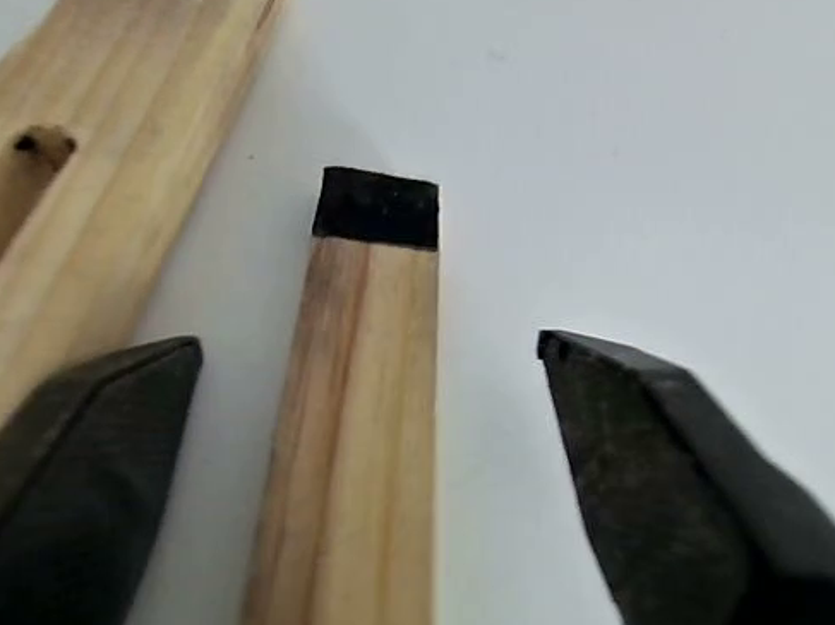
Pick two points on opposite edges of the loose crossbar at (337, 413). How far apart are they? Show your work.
Actual size ≈ 2.8 cm
Edge pixels: (279, 413), (435, 415)
Size in the image = √((435 - 279)² + (415 - 413)²) = 156 px
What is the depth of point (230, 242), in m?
0.12
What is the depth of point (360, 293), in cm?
10.2
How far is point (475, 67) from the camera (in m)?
0.16
